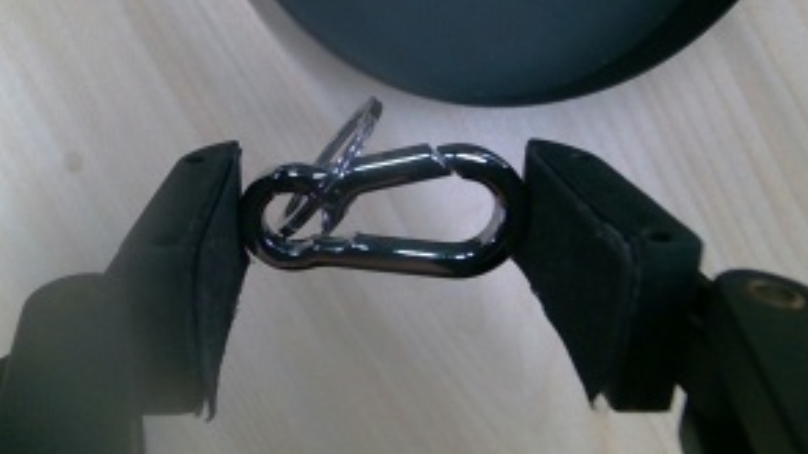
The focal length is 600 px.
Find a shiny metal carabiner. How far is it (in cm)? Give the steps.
Location: (416, 163)
Edges: (383, 155), (383, 271)
Apparent size = 271 - 155 = 116 px
Real size ≈ 1.9 cm
Depth = focal length · real size / apparent size = 600 · 1.9 / 116 = 9.8 cm
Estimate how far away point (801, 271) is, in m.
0.188
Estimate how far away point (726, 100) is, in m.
0.183
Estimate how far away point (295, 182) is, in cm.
9.5
